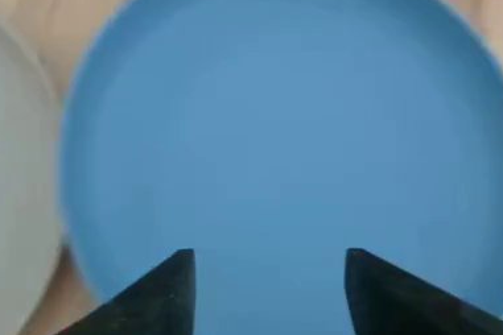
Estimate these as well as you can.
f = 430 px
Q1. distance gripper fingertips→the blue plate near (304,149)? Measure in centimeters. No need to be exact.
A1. ~10 centimeters

